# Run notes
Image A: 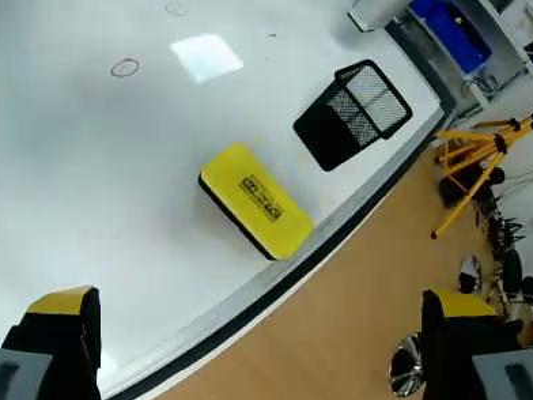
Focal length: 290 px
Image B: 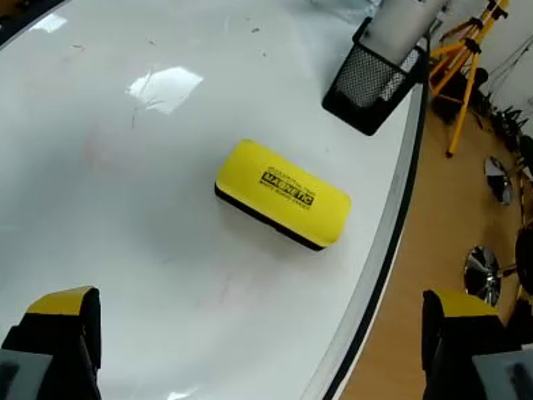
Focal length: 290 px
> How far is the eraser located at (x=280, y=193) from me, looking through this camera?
The estimated depth of the eraser located at (x=280, y=193) from the camera is 225mm.
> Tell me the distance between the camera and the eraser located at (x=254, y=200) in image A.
The z-distance from the camera to the eraser located at (x=254, y=200) in image A is 251mm.
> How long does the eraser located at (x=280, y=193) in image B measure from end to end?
In the real world, the longest dimension of the eraser located at (x=280, y=193) in image B is about 109mm.
